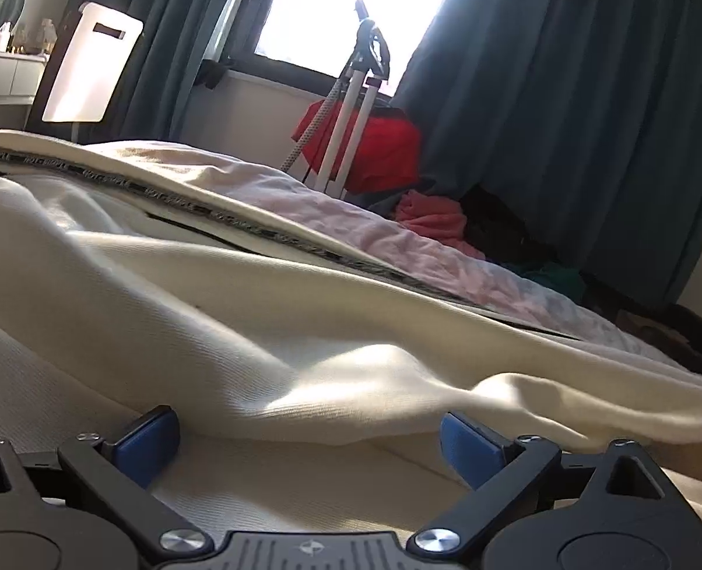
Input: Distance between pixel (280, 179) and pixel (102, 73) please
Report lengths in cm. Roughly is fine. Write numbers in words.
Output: Ninety-seven centimetres.
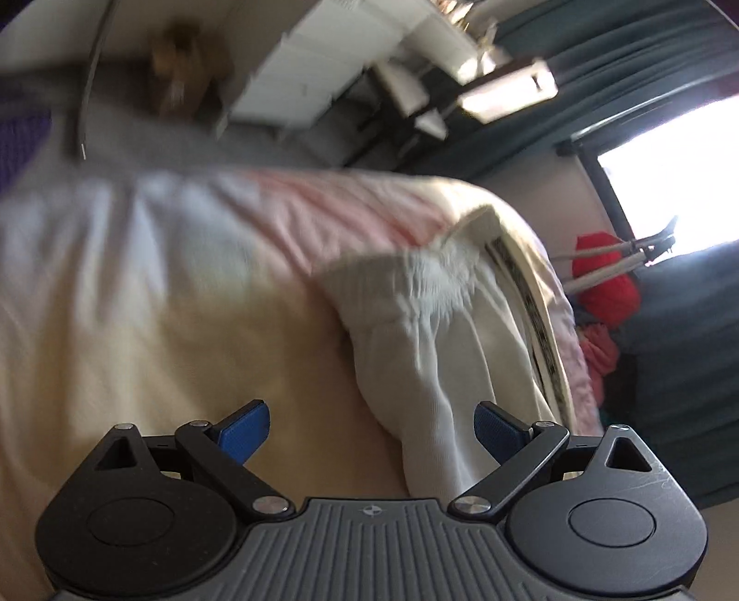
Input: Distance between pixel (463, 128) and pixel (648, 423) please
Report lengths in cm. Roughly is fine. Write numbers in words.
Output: One hundred ninety-two centimetres.
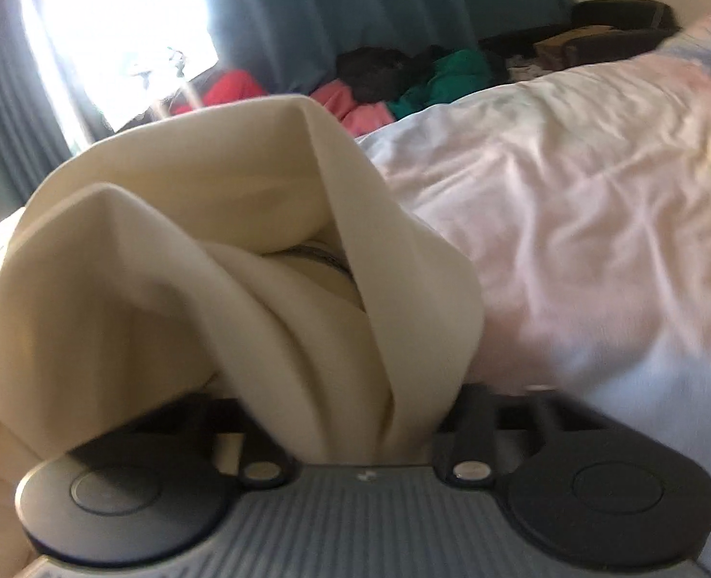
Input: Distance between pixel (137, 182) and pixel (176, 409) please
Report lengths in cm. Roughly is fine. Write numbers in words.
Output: Six centimetres.
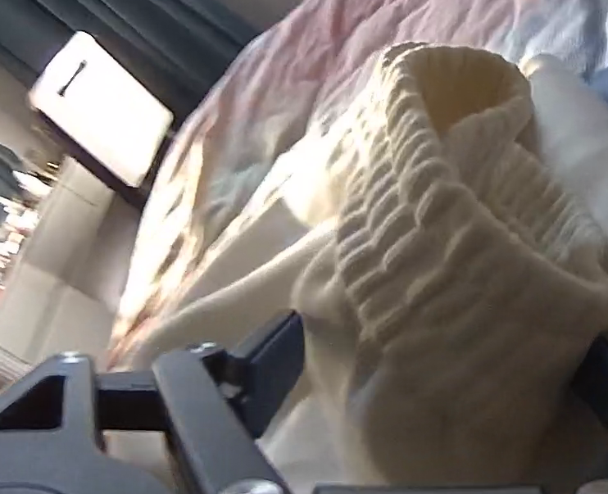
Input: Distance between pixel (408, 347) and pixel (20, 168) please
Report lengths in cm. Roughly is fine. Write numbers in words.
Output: Two hundred eight centimetres.
